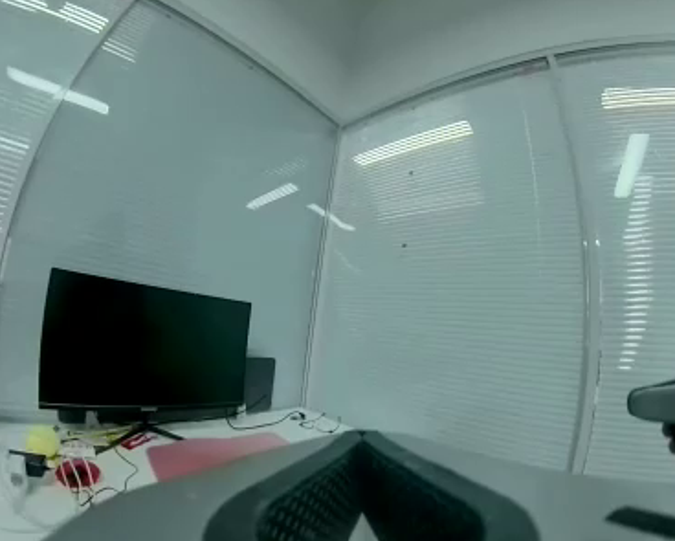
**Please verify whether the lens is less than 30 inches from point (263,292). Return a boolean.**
False

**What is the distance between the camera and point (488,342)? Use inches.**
32.8 inches.

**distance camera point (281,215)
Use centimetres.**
130.8 centimetres.

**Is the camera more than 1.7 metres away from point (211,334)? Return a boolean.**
False

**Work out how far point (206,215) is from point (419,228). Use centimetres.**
85.6 centimetres.

